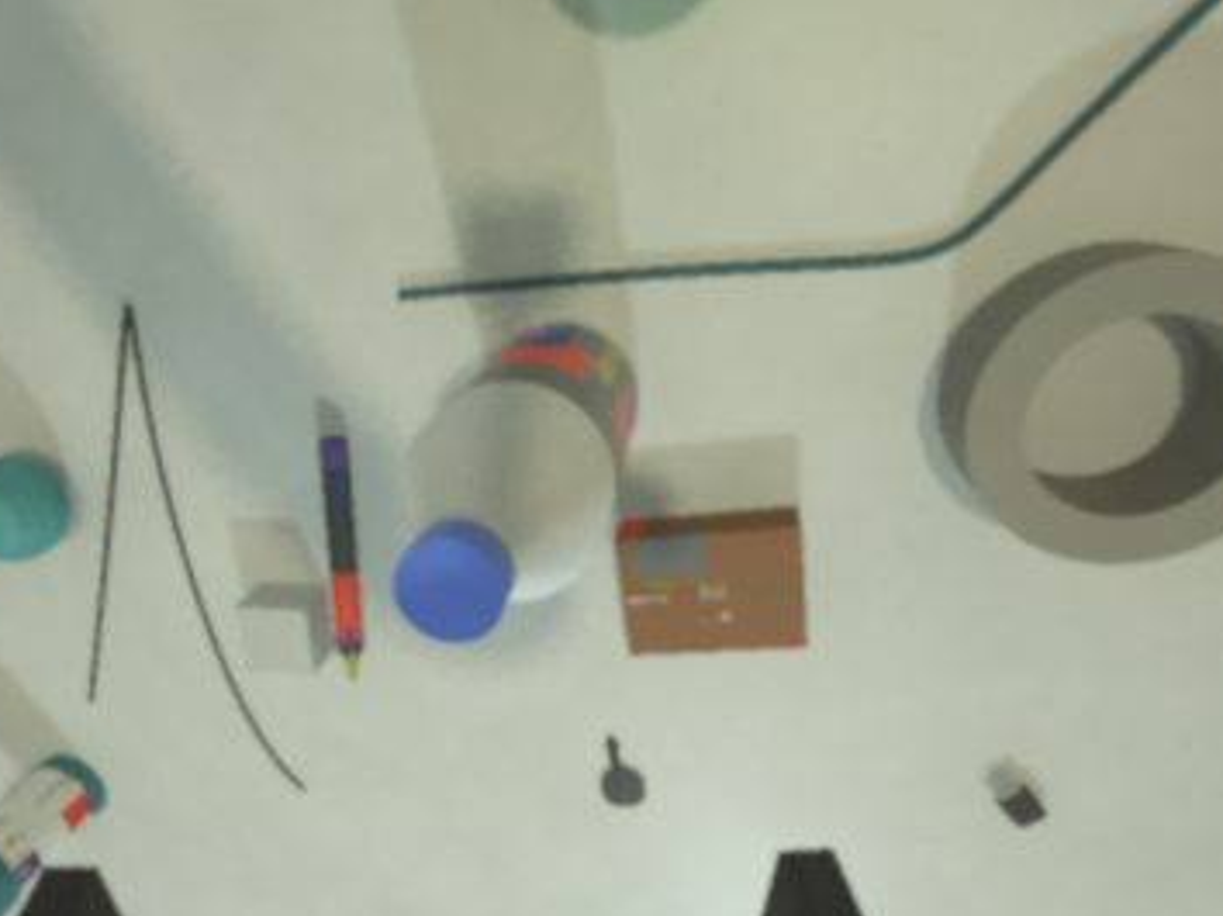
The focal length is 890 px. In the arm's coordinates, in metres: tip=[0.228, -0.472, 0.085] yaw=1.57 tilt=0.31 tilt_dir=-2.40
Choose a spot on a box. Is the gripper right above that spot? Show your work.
Box: at (713, 582)
Where the gripper would land: (590, 483)
Error right in the picture ~ 0.043 m
Error up in the picture ~ -0.091 m
Picture right, in the arm's axes = (cos(yaw), sin(yaw)) = (cos(1.57), sin(1.57)) = (0.001, 1.000)
Picture up, in the arm's axes = (-sin(yaw), cos(yaw)) = (-1.000, 0.001)
Move = error right * picture right + error up * picture up = 0.043 * (0.001, 1.000) + (-0.091) * (-1.000, 0.001) = (0.091, 0.043) m
New position = tip + move = (0.228, -0.472) + (0.091, 0.043) = (0.319, -0.429) m
Length of the move = sqrt(0.091**2 + 0.043**2) = 0.101 m
Lined up (within 0.02 m)? 0.101 >= 0.02, so no
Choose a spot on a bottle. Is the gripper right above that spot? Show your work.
Bottle: at (516, 478)
Where the gripper would land: (590, 483)
Error right in the picture ~ -0.019 m
Error up in the picture ~ 0.007 m
Picture right, in the arm's axes = (cos(yaw), sin(yaw)) = (cos(1.57), sin(1.57)) = (0.001, 1.000)
Picture up, in the arm's axes = (-sin(yaw), cos(yaw)) = (-1.000, 0.001)
Move = error right * picture right + error up * picture up = -0.019 * (0.001, 1.000) + 0.007 * (-1.000, 0.001) = (-0.007, -0.019) m
New position = tip + move = (0.228, -0.472) + (-0.007, -0.019) = (0.221, -0.491) m
Length of the move = sqrt((-0.007)**2 + (-0.019)**2) = 0.02025 m
Lined up (within 0.02 m)? 0.02025 >= 0.02, so no
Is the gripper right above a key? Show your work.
Key: at (620, 779)
Where the gripper would land: (590, 483)
Error right in the picture ~ 0.002 m
Error up in the picture ~ -0.226 m
Picture right, in the arm's axes = (cos(yaw), sin(yaw)) = (cos(1.57), sin(1.57)) = (0.001, 1.000)
Picture up, in the arm's axes = (-sin(yaw), cos(yaw)) = (-1.000, 0.001)
Move = error right * picture right + error up * picture up = 0.002 * (0.001, 1.000) + (-0.226) * (-1.000, 0.001) = (0.226, 0.002) m
New position = tip + move = (0.228, -0.472) + (0.226, 0.002) = (0.454, -0.470) m
Length of the move = sqrt(0.226**2 + 0.002**2) = 0.226 m
Lined up (within 0.02 m)? 0.226 >= 0.02, so no
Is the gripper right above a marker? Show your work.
Marker: at (343, 547)
Where the gripper would land: (590, 483)
Error right in the picture ~ -0.142 m
Error up in the picture ~ -0.091 m
Picture right, in the arm's axes = (cos(yaw), sin(yaw)) = (cos(1.57), sin(1.57)) = (0.001, 1.000)
Picture up, in the arm's axes = (-sin(yaw), cos(yaw)) = (-1.000, 0.001)
Move = error right * picture right + error up * picture up = -0.142 * (0.001, 1.000) + (-0.091) * (-1.000, 0.001) = (0.091, -0.142) m
New position = tip + move = (0.228, -0.472) + (0.091, -0.142) = (0.319, -0.614) m
Length of the move = sqrt(0.091**2 + (-0.142)**2) = 0.169 m
Lined up (within 0.02 m)? 0.169 >= 0.02, so no
